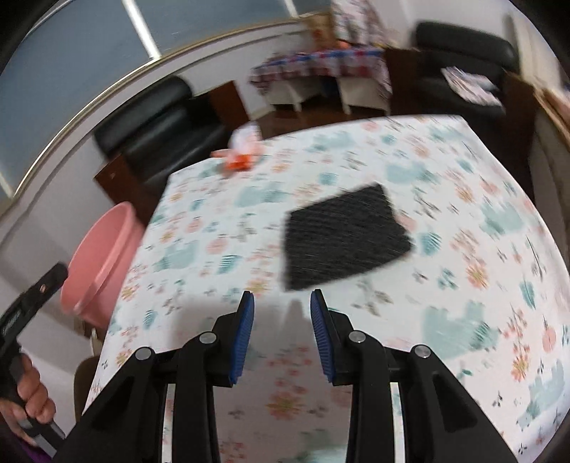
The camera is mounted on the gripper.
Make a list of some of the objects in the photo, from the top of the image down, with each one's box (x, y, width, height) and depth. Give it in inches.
- plaid tablecloth: [249, 47, 143, 51], 37.1 in
- black leather armchair: [94, 76, 137, 121], 46.1 in
- orange white plastic bag: [211, 122, 53, 50], 10.7 in
- dark gray cloth: [284, 184, 127, 106], 6.4 in

